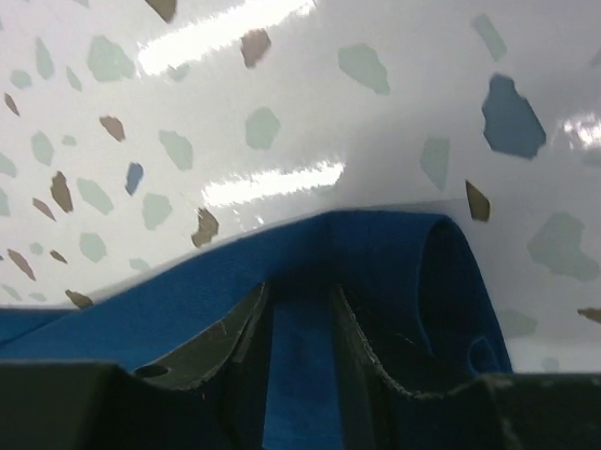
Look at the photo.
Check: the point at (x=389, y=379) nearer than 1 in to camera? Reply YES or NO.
NO
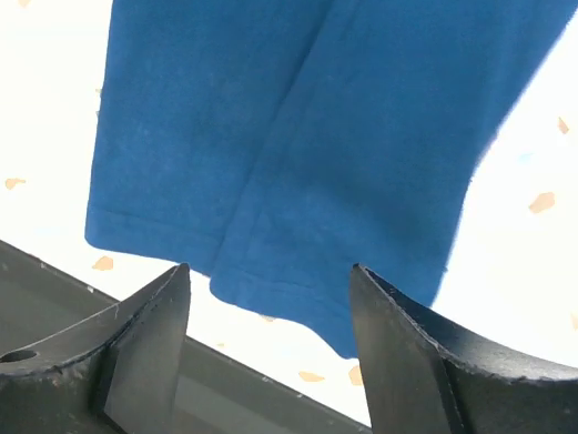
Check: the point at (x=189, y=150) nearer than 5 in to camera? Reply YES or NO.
NO
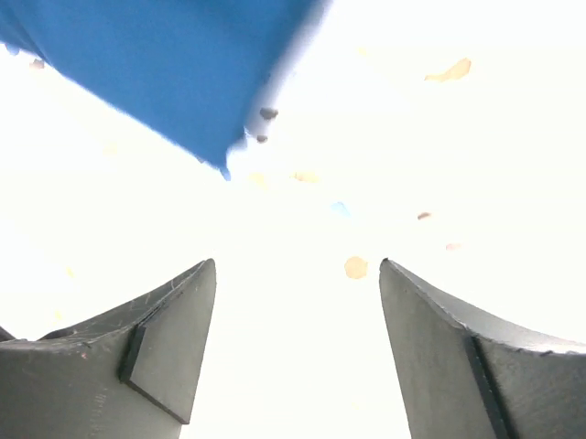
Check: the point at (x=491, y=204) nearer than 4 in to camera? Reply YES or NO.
NO
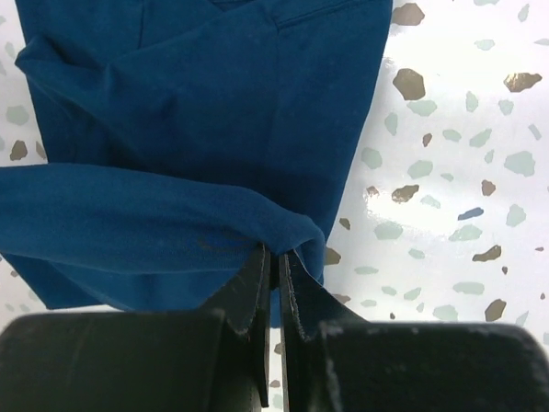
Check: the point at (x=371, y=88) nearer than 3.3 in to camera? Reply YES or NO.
NO
